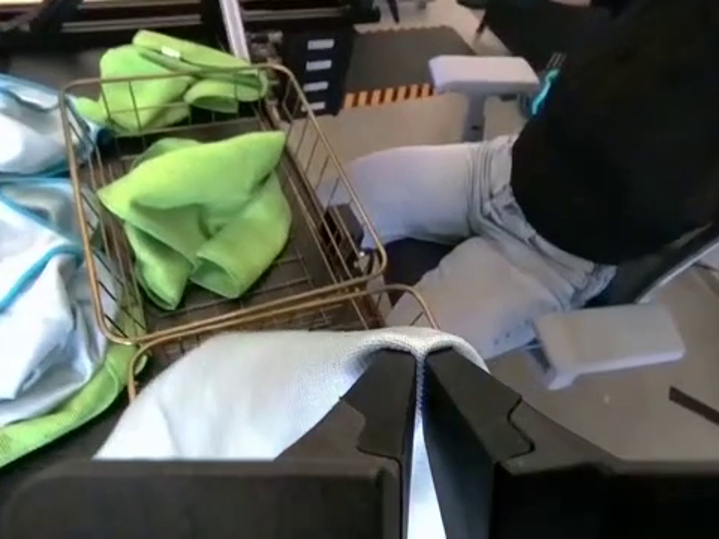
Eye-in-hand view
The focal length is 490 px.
Find the distance between the pale blue towel @ (412, 345) and the camera. A rough figure will do.
4 inches.

Depth reading at the seated person @ (534, 225)? A rough figure will do.
33 inches.

Say how far the pale blue towel @ (412, 345) is from point (593, 213). A rough figure will do.
30 inches.

which one closer to camera, point (593, 213) or point (33, 331)?
Point (33, 331).

What's the spatial distance between point (471, 518) and the seated person @ (534, 225)? A rough figure will do.
33 inches.

From where the camera is, is point (551, 303) the more distant one compared to point (62, 144)? Return a boolean.
True

